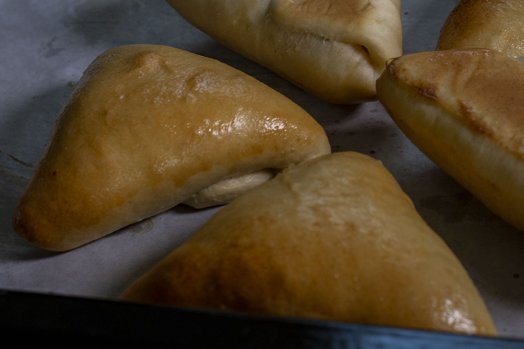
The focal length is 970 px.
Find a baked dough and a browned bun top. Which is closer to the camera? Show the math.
Baked dough: pixel (323, 256), depth ~ 29.1 cm
Browned bun top: pixel (154, 142), depth ~ 33.7 cm
Depths: 29.1 < 33.7
Closer: baked dough
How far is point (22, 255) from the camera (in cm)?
34.1
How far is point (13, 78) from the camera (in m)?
0.430
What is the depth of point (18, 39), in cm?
45.3
